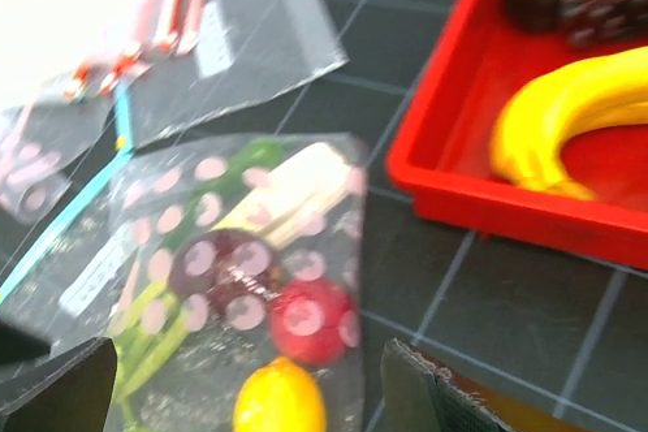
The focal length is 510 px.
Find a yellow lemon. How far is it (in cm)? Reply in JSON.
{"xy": [280, 423], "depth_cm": 33.1}
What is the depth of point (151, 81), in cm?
59.5
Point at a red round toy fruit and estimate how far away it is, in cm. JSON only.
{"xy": [314, 323], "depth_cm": 34.4}
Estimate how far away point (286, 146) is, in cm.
42.4
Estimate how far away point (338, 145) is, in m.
0.415
